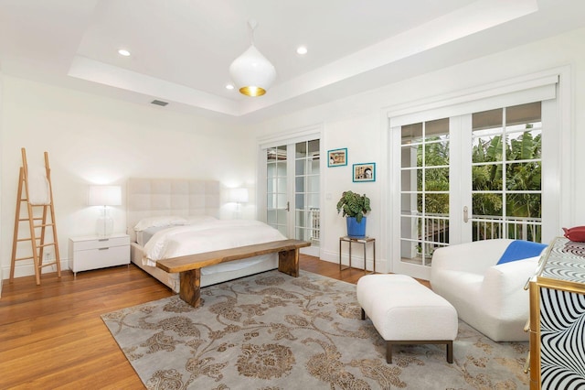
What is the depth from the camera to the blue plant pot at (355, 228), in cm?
397.1
